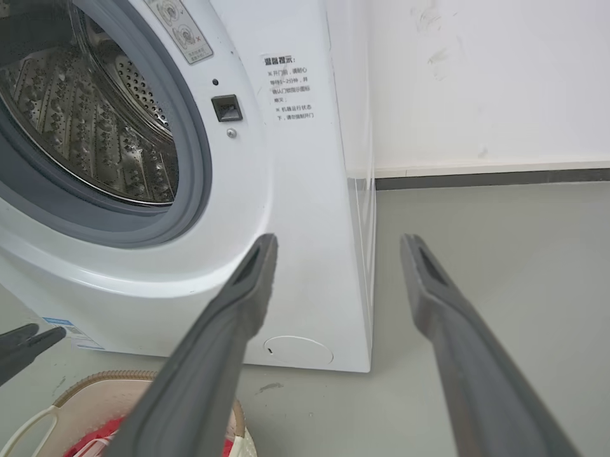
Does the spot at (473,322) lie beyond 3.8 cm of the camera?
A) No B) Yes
B
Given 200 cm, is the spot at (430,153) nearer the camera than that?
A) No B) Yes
B
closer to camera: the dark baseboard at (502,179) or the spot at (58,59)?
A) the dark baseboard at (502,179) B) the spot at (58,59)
B
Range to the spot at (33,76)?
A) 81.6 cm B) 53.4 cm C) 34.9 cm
B
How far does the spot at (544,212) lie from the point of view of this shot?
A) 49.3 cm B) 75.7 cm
B
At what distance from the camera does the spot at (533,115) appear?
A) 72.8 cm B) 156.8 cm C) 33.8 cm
A
